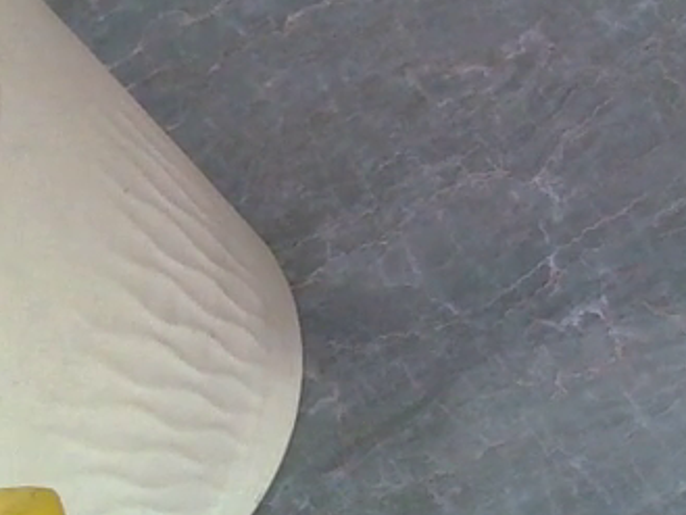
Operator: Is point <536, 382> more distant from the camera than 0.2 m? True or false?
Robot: True.
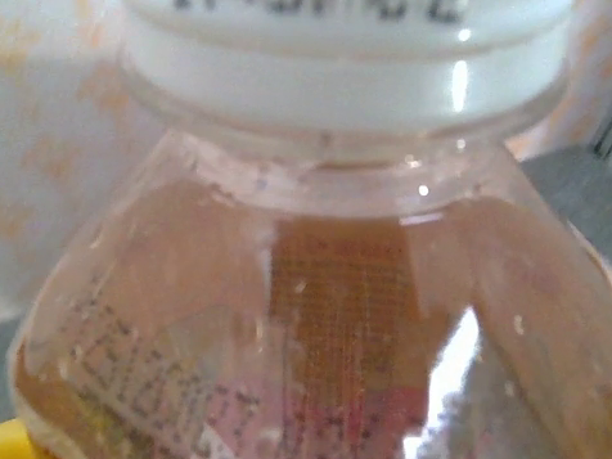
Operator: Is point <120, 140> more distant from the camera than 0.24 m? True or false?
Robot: True.
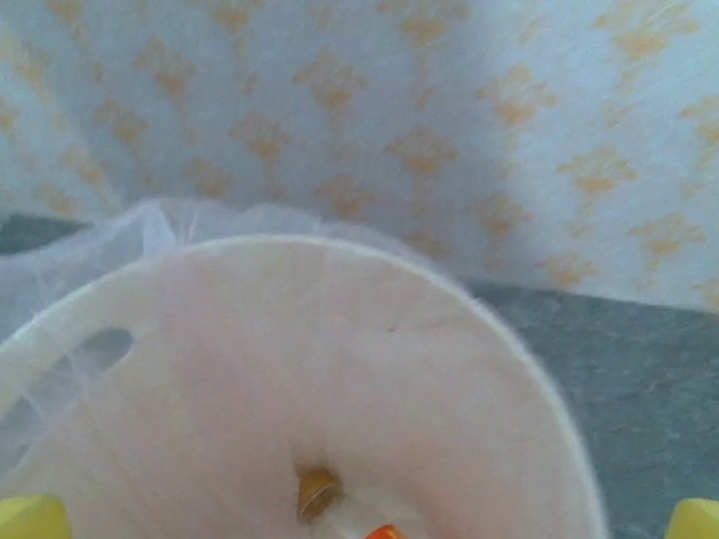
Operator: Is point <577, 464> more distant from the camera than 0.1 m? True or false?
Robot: True.
